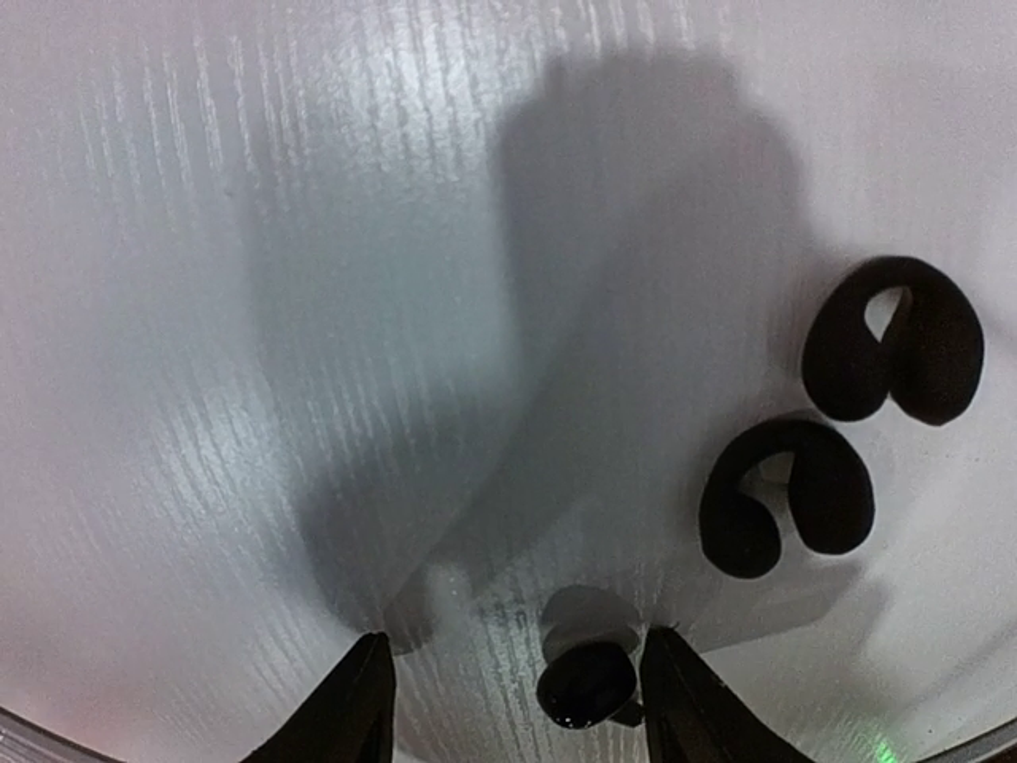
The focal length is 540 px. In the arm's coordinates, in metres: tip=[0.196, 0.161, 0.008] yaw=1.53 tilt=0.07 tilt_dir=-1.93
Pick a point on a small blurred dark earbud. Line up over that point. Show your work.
Small blurred dark earbud: at (587, 689)
Where the gripper would land: (517, 654)
Offset right in the image ≈ 0.013 m
Offset up in the image ≈ 0.000 m
Image right, in the arm's axes = (cos(yaw), sin(yaw)) = (cos(1.53), sin(1.53)) = (0.041, 0.999)
Image up, in the arm's axes = (-sin(yaw), cos(yaw)) = (-0.999, 0.041)
Move = offset right × image right + offset up × image up = 0.013 × (0.041, 0.999) + 0.000 × (-0.999, 0.041) = (0.001, 0.013) m
New position = tip + move = (0.196, 0.161) + (0.001, 0.013) = (0.197, 0.174) m
Length of the move = √(0.001² + 0.013²) = 0.013 m
Lined up before moving (within 0.02 m)? 0.013 < 0.02, so yes
